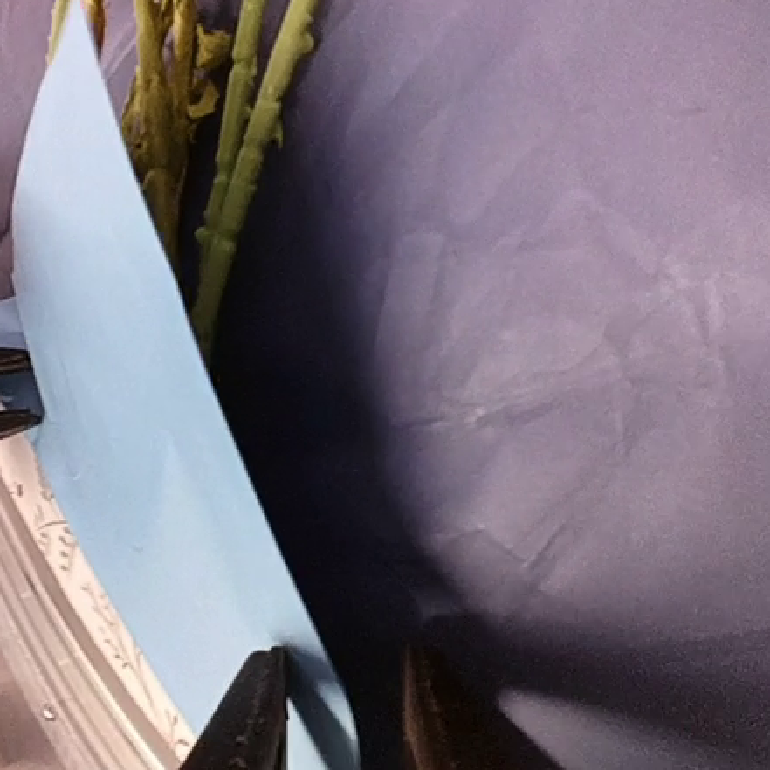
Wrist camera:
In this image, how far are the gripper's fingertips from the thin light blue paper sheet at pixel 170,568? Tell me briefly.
I'd put it at 57 mm.
